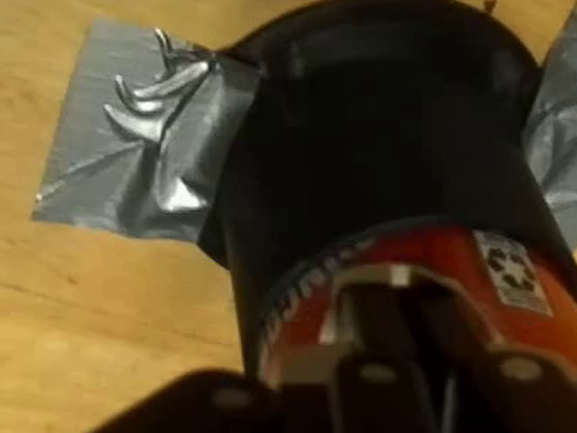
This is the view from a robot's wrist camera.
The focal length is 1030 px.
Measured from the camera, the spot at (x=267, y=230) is 23.7 cm away.
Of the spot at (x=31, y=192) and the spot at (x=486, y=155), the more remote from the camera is the spot at (x=31, y=192).
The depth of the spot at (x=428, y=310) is 15.8 cm.
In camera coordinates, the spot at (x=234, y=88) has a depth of 26.2 cm.
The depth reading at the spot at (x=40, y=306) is 31.5 cm.
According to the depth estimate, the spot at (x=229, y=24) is 25.4 cm from the camera.
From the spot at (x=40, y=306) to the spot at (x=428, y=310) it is 18.5 cm.
